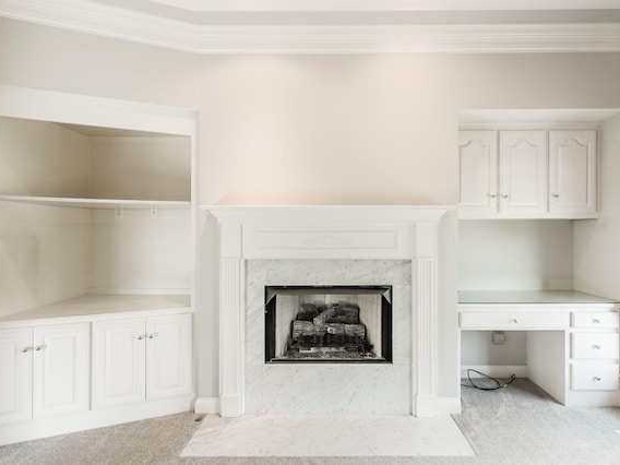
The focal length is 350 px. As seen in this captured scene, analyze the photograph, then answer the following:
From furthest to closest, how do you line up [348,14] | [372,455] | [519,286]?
[519,286] → [348,14] → [372,455]

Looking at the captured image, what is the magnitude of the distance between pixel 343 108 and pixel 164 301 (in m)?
2.08

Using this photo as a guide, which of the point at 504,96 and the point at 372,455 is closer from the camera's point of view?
the point at 372,455

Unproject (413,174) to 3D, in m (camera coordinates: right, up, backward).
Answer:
(0.78, 0.44, -2.60)

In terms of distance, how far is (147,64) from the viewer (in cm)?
260

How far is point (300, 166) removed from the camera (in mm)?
2642

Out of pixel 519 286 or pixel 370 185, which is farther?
pixel 519 286

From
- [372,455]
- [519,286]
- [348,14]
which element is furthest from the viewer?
[519,286]

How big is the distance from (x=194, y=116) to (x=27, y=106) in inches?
42.0

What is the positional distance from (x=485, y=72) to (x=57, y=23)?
304 cm

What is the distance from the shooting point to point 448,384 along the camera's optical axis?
256 centimetres

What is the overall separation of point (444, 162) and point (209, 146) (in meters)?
1.78

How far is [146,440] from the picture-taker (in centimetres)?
230

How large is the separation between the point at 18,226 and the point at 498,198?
145 inches

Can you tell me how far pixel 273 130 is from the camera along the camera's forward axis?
265 cm

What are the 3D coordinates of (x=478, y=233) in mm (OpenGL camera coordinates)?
(1560, -5, -3150)

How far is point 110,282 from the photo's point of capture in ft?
10.4

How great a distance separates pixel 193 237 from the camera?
2.67 m

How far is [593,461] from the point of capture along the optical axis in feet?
6.47

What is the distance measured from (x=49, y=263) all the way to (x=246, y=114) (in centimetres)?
195

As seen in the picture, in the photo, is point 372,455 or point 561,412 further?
point 561,412

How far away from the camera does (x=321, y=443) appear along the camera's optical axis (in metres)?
2.20

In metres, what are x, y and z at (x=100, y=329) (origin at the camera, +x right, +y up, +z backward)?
(-1.45, -0.67, -2.49)
